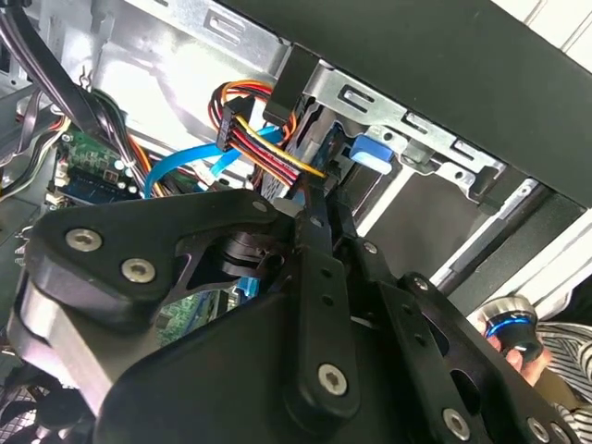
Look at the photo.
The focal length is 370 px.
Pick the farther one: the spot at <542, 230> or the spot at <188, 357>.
The spot at <542, 230>.

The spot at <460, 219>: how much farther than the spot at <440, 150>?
0.042 m.

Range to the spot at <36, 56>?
0.150 m.

